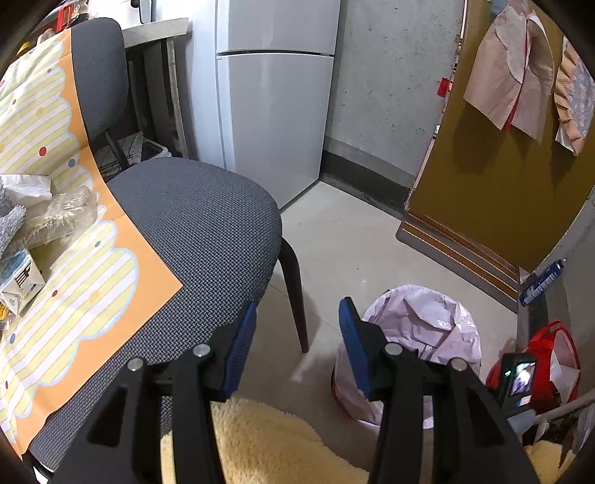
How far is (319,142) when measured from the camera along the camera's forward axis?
87.9cm

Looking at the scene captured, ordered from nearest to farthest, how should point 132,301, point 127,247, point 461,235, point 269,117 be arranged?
1. point 132,301
2. point 127,247
3. point 269,117
4. point 461,235

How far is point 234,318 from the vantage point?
0.507 ft

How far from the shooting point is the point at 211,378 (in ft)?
0.212

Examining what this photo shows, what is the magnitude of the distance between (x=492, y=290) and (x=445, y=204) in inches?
17.21

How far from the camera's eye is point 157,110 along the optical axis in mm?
563

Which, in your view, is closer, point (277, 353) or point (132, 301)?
point (132, 301)

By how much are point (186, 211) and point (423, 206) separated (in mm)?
940

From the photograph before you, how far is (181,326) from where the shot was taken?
0.137 m

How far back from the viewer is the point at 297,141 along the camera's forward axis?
744 millimetres

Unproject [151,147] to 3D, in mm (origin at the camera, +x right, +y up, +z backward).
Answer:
(-456, 324, -558)

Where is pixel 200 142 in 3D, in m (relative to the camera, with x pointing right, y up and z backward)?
(-0.288, 0.325, -0.590)

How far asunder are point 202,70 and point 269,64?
17.2 centimetres

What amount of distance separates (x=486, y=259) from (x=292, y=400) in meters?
1.002

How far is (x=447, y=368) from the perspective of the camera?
0.061 m

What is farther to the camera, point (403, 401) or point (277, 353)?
point (277, 353)

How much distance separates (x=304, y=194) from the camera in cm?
100.4

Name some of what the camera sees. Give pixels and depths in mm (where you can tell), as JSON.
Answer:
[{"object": "grey chair seat", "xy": [201, 231], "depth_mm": 189}, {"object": "small carton", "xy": [21, 283]}, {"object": "patterned sheet", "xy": [86, 268]}]
